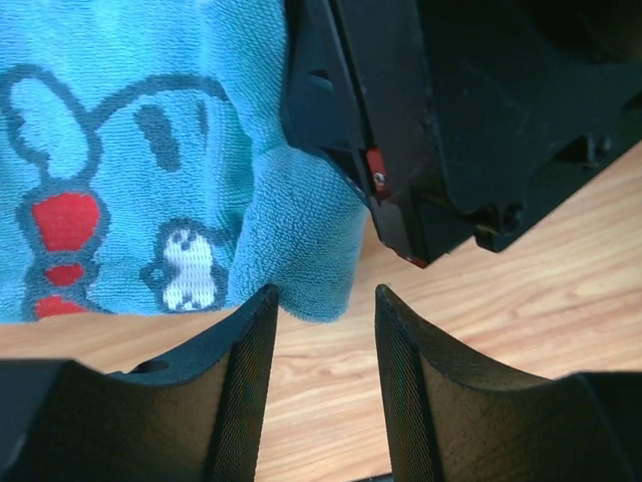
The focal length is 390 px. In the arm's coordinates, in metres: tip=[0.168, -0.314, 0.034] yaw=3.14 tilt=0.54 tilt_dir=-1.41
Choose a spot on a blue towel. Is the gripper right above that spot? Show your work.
Blue towel: at (156, 193)
Going straight down, the gripper lands at: (324, 297)
Offset right in the picture ≈ -0.067 m
Offset up in the picture ≈ 0.037 m
Picture right, in the arm's axes = (cos(yaw), sin(yaw)) = (cos(3.14), sin(3.14)) = (-1.000, 0.002)
Picture up, in the arm's axes = (-sin(yaw), cos(yaw)) = (-0.002, -1.000)
Move = offset right × picture right + offset up × picture up = -0.067 × (-1.000, 0.002) + 0.037 × (-0.002, -1.000) = (0.067, -0.037) m
Goal = tip + move = (0.168, -0.314) + (0.067, -0.037) = (0.235, -0.351) m
Length of the move = √(0.067² + (-0.037)²) = 0.077 m
Lined up (within 0.02 m)? 0.077 ≥ 0.02, so no
